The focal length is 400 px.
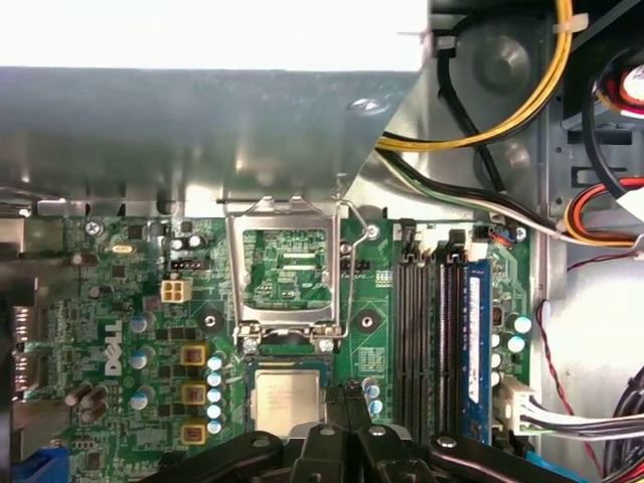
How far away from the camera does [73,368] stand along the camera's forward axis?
190 mm

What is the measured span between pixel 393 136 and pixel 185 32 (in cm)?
13.4

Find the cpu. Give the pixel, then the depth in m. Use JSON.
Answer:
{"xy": [287, 394], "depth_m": 0.186}

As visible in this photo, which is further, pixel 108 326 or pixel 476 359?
pixel 108 326

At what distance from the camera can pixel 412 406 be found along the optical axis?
0.190 m

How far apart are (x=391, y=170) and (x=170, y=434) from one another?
16.4 cm

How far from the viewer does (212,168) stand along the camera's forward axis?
0.115 metres

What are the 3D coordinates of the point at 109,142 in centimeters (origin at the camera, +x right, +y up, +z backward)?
(-4.7, 2.3, -8.7)

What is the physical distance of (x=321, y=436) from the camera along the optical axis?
103mm

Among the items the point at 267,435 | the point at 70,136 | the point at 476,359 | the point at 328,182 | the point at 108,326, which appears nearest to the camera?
the point at 70,136

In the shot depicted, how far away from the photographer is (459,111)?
202 mm

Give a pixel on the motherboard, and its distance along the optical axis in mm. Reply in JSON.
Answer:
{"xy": [101, 264], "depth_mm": 190}

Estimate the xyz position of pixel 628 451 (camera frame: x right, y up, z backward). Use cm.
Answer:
(11.6, -7.8, -15.0)

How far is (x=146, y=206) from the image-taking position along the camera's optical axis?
0.198 m

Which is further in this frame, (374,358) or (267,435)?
(374,358)

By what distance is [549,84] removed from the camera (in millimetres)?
137

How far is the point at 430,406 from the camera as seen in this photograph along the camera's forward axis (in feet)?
0.629

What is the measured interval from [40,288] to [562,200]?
245 millimetres

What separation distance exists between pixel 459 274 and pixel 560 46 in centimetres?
9.8
